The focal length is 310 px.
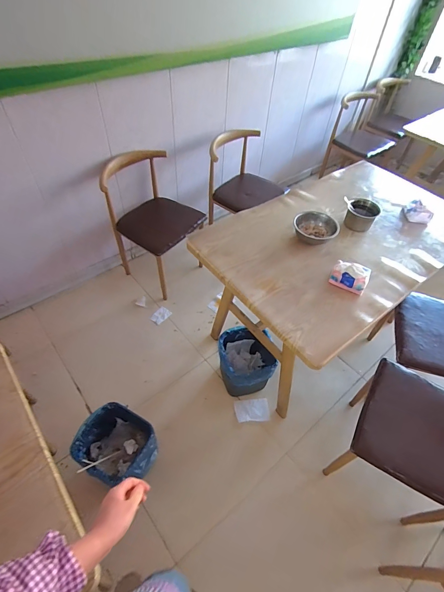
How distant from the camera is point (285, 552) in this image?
1263mm

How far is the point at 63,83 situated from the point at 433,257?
5.954 ft

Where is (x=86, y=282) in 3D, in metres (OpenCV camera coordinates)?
(-0.869, -0.085, 2.024)

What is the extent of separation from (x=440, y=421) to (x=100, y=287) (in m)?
1.867

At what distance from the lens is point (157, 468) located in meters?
1.386

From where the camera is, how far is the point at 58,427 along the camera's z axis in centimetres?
160.5

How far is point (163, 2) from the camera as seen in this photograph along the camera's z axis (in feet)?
4.968

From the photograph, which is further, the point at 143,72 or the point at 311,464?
the point at 143,72

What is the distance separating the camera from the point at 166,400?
1531 millimetres

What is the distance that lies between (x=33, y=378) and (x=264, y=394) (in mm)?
1165

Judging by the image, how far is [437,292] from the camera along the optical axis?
219.4 centimetres

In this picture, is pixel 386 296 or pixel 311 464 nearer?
pixel 386 296

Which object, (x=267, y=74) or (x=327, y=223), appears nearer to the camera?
(x=327, y=223)

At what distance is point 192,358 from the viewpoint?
69.74 inches

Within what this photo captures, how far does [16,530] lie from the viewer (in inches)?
25.49

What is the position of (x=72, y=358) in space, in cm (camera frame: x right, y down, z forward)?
(-82.9, 34.8, 174.3)

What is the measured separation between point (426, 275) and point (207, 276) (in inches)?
45.82

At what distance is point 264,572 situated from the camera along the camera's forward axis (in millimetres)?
1229

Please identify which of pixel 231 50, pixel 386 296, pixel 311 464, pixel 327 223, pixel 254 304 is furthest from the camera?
pixel 231 50

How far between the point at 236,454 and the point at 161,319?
0.840 m

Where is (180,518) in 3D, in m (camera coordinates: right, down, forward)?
(-0.169, 0.908, 1.286)

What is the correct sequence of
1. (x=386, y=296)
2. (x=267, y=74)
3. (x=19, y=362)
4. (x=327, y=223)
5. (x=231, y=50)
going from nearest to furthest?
(x=386, y=296) < (x=327, y=223) < (x=19, y=362) < (x=231, y=50) < (x=267, y=74)

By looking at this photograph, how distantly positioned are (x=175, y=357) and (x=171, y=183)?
1.132 metres
